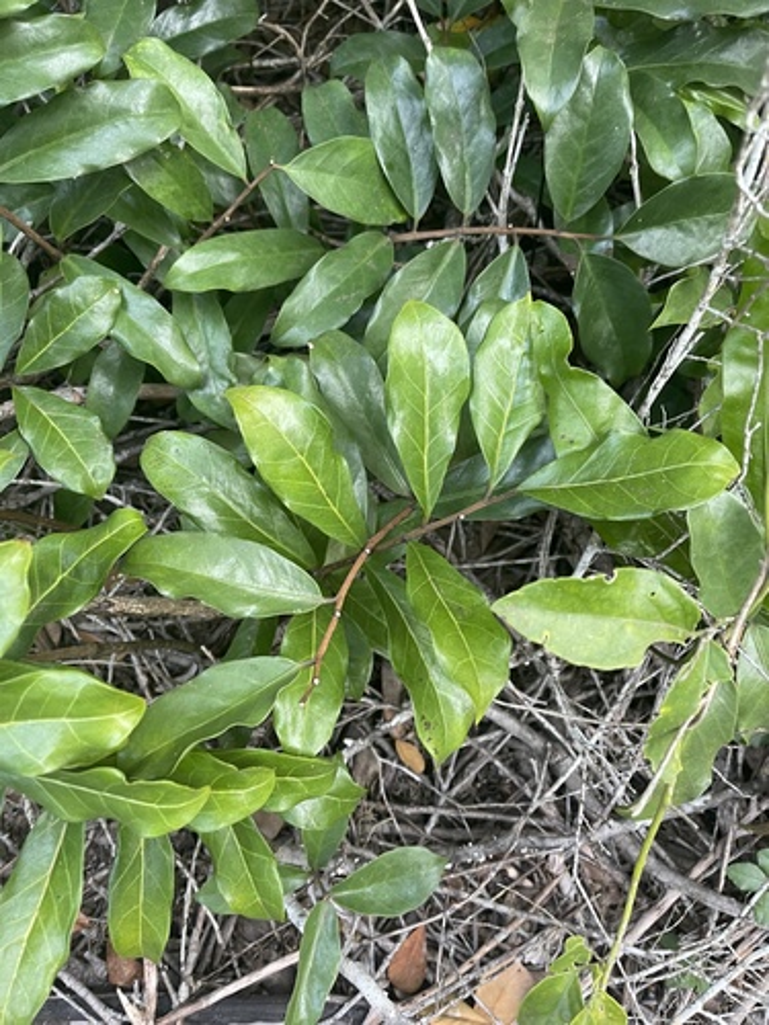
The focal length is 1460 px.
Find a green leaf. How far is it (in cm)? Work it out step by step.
Pixel: (634, 476)
Edge pixels: (521, 490), (737, 464)
Size in pixels = sqrt((737 - 521)**2 + (490 - 464)**2) = 218 px
True size ~ 8.2 cm
Distance = focal length * true size / size in pixels = 1460 * 8.2 / 218 = 54.9 cm
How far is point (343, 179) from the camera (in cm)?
63.0
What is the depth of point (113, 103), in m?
0.60
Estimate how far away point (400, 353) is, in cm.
55.2
